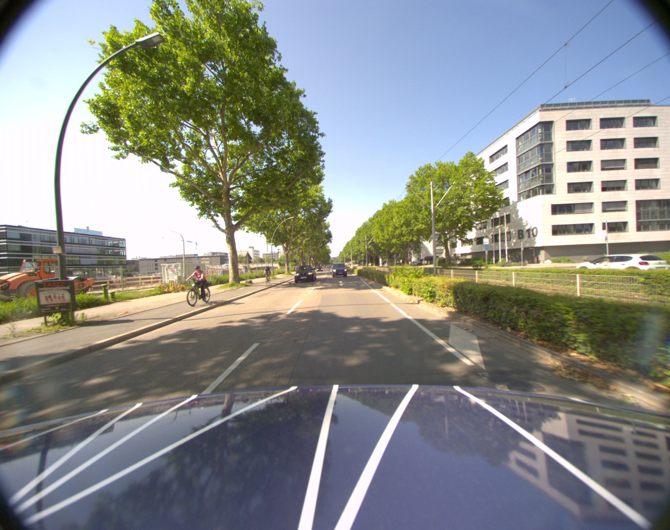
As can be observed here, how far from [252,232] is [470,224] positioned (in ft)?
127

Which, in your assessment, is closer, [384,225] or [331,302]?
[331,302]

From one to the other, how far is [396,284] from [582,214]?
144 ft

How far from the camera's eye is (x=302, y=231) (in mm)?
46338

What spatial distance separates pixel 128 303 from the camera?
12.3 m

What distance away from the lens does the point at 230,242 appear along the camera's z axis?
760 inches

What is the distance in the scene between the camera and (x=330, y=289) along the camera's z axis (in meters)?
15.9

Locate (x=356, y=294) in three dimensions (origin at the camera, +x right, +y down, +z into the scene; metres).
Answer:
(1.13, 1.49, 13.34)

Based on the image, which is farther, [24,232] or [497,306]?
[24,232]

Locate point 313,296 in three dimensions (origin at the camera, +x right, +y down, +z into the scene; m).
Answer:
(-1.26, 1.59, 12.90)

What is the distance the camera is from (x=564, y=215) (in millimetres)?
37296

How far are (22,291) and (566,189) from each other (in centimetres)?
6263

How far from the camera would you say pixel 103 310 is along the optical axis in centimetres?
1020

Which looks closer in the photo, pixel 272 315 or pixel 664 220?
pixel 272 315

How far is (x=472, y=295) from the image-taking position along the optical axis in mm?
6056

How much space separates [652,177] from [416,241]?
4256cm

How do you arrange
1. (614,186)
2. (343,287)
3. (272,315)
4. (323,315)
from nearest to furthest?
(323,315) < (272,315) < (343,287) < (614,186)

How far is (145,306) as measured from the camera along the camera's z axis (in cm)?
1093

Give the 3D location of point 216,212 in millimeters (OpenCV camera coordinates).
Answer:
(-10811, -4980, 21165)

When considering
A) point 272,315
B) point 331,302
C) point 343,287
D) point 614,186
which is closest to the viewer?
point 272,315

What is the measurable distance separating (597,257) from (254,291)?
52.5m

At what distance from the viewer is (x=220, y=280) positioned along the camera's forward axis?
76.7 feet

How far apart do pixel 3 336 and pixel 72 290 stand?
6.74 ft
